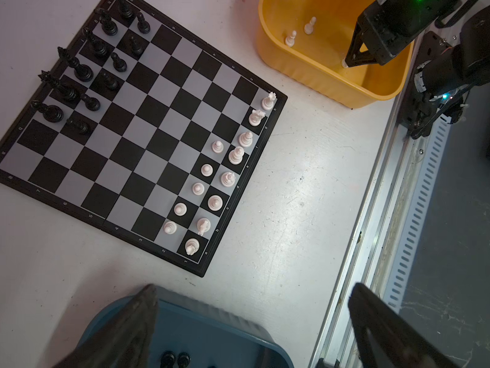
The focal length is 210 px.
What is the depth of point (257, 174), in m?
0.323
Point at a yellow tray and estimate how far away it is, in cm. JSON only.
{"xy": [325, 77], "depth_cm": 30.4}
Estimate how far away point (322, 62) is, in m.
0.358
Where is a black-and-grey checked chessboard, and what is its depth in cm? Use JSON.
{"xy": [114, 177], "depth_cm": 26.5}
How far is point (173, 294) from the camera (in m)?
0.272
